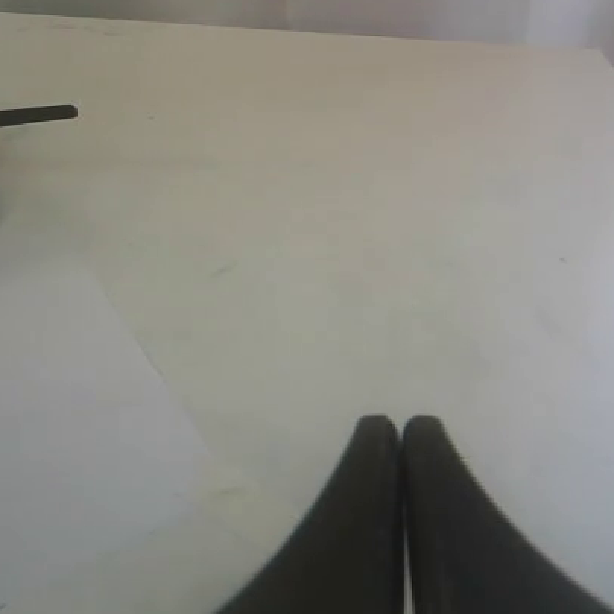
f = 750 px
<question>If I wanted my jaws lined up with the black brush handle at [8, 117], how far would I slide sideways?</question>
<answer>left by 222mm</answer>
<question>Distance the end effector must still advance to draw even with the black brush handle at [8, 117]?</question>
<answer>357mm</answer>
